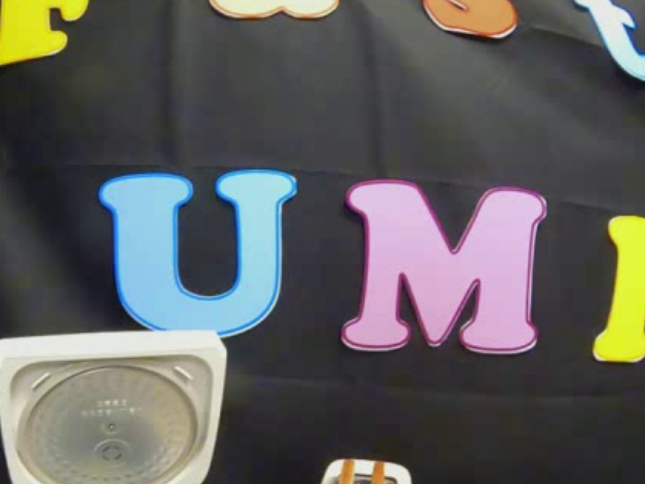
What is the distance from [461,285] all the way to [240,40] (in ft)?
1.946

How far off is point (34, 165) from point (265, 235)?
0.440m

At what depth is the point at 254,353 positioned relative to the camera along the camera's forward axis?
0.784 m

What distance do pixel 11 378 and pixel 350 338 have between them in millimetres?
539

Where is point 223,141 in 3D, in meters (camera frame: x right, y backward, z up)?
(-0.154, -0.803, 0.192)

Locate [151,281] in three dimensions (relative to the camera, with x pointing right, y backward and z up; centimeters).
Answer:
(-28.4, -78.2, -7.3)

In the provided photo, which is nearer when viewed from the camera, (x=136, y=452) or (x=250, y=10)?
(x=136, y=452)

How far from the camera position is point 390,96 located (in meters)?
0.813

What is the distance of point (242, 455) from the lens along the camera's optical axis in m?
0.771

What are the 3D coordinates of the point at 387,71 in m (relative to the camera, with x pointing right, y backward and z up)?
(0.137, -0.815, 0.327)

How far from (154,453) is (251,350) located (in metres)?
0.320

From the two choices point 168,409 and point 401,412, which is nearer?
point 168,409

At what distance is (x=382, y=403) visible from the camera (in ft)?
2.617

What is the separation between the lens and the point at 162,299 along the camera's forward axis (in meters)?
0.781

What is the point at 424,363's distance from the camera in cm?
80.7

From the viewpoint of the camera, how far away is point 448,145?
81.4cm

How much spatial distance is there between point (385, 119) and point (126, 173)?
17.83 inches

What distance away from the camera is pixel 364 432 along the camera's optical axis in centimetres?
79.3

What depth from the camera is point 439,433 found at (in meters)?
0.805

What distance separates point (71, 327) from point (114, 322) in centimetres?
8.3
